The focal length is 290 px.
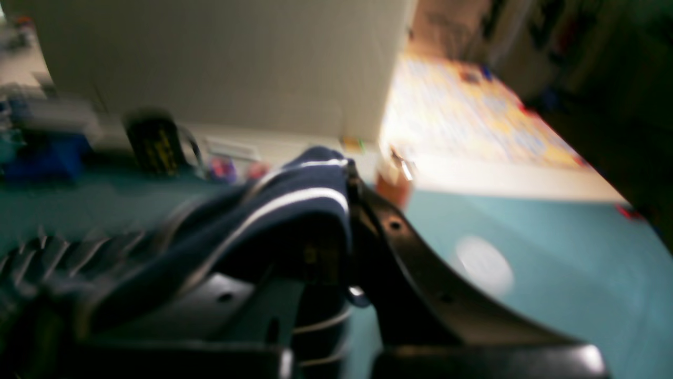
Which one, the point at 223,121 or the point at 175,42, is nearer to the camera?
the point at 175,42

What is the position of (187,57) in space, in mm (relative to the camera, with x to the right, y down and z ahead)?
(-311, -273, 590)

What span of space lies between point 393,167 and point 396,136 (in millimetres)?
339

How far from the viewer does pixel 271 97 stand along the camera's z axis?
65.7cm

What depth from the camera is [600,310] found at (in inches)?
18.01

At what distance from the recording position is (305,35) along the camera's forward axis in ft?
1.883

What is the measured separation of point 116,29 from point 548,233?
3.084 ft

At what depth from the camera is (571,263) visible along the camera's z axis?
1.722ft

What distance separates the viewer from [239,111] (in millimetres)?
675

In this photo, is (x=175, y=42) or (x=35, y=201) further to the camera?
(x=175, y=42)

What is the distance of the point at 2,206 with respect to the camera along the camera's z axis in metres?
0.436

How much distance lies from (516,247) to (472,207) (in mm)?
110

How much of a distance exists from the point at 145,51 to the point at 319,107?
37.1 cm

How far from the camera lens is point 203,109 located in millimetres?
669

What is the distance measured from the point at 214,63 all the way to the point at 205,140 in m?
0.162

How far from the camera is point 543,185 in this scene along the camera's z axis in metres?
0.704

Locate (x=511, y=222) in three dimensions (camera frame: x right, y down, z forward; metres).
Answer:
(0.354, 0.067, 0.587)

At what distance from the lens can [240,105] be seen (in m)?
0.667

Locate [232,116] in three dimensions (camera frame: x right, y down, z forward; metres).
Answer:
(-0.250, -0.175, 0.682)

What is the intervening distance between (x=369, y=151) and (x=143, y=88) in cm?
52.3
